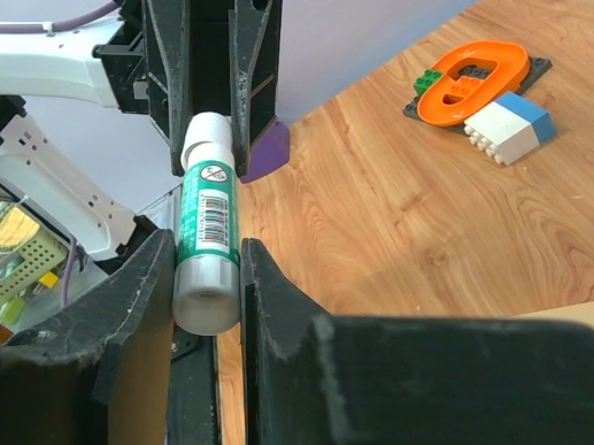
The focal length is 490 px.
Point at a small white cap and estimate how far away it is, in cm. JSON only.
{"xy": [208, 129], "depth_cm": 19.2}
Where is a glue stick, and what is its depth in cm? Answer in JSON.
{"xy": [208, 259], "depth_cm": 12.0}
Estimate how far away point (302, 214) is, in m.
0.675
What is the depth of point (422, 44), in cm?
77.7
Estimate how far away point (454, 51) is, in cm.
66.2
